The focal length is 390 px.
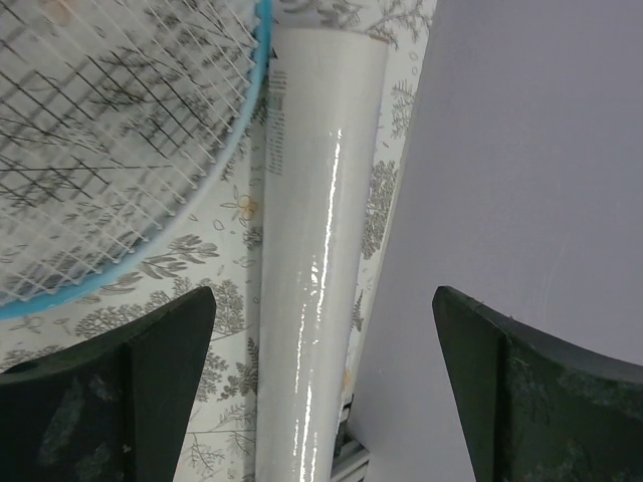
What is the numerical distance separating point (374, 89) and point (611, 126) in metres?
0.20

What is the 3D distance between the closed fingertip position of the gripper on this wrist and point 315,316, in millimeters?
105

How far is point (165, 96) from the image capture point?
0.651ft

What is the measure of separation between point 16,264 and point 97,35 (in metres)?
0.11

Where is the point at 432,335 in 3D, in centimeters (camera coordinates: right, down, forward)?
(11.2, 9.5, 41.1)

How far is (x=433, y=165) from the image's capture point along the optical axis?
391 mm

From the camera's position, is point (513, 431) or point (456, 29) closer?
point (513, 431)

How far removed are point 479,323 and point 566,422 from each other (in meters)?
0.04

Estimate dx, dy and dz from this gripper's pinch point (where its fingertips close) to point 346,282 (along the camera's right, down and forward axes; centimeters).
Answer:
(1.5, 0.5, 10.3)

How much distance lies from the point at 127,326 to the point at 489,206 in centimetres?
32.8

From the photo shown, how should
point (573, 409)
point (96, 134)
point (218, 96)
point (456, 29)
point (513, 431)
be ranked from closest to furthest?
point (573, 409)
point (513, 431)
point (96, 134)
point (218, 96)
point (456, 29)

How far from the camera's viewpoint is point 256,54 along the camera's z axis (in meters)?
0.22

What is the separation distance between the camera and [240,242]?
0.26m

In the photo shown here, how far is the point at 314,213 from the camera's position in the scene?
0.737 feet

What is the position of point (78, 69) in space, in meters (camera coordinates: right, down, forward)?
(-0.108, -0.077, 0.171)

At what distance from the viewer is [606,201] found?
0.962ft

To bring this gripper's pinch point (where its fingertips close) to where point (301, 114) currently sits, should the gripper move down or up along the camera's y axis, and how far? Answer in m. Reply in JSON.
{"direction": "up", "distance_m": 0.088}

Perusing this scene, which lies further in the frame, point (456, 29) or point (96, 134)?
point (456, 29)

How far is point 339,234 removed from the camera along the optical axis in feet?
0.77

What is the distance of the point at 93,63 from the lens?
174 millimetres

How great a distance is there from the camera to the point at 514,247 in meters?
0.34

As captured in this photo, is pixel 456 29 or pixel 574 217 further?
pixel 456 29

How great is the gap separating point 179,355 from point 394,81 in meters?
0.27

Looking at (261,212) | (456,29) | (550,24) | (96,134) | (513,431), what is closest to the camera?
(513,431)

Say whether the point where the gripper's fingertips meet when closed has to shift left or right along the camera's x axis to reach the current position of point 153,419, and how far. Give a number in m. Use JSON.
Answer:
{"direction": "left", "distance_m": 0.042}

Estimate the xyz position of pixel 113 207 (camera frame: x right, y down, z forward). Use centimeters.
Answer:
(-10.9, -1.9, 20.0)

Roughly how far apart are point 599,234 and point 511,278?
7.7 cm
